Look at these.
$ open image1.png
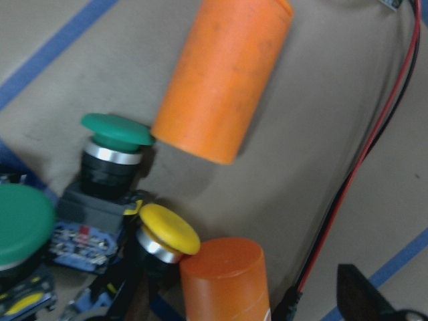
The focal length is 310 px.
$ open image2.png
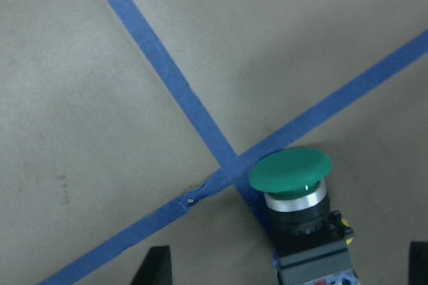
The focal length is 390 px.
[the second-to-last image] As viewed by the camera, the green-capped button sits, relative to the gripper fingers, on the left.
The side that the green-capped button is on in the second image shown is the right.
